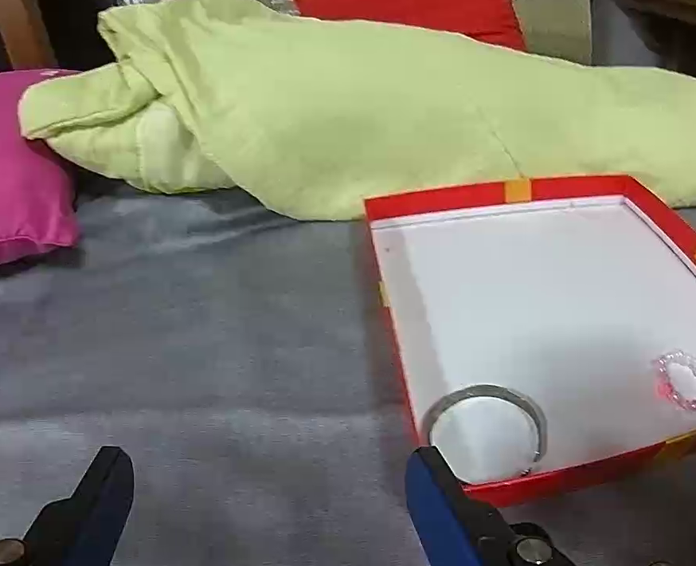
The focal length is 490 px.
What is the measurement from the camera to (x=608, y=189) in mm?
411

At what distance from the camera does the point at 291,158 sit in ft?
1.321

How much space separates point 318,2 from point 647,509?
921 millimetres

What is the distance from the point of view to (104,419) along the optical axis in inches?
10.72

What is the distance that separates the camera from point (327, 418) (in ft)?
0.882

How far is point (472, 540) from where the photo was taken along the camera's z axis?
0.257 feet

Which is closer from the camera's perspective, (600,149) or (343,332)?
(343,332)

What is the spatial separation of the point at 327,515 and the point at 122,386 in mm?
170

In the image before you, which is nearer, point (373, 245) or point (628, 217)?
point (373, 245)

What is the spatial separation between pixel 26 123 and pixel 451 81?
408 mm

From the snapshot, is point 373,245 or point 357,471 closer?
point 357,471

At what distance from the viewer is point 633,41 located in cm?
90.9

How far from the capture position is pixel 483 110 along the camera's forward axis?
0.407 m

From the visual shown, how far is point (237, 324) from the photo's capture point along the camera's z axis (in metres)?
0.341

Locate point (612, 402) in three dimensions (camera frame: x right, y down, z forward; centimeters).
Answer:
(15.4, 6.3, 24.5)

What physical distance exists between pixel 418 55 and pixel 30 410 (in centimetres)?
43.0

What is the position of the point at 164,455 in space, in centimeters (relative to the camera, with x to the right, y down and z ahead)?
(-10.3, 9.8, 25.1)

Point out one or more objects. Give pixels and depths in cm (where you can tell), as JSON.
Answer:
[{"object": "lime green quilt", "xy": [386, 124], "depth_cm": 40.3}, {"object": "silver bangle", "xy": [487, 425]}, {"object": "pink bead bracelet", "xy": [685, 381]}]
